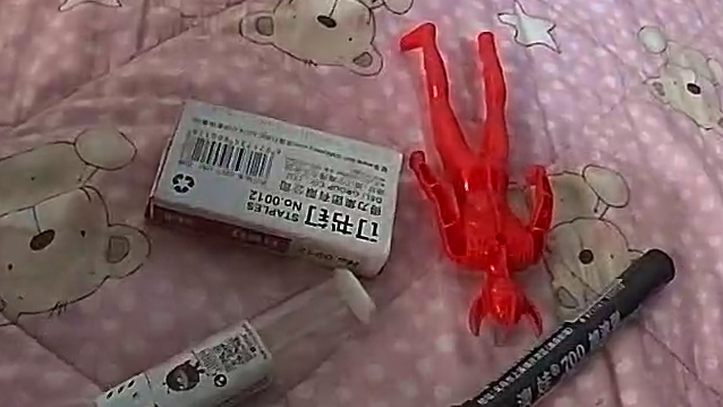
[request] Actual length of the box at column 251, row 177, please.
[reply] about 6.8 cm
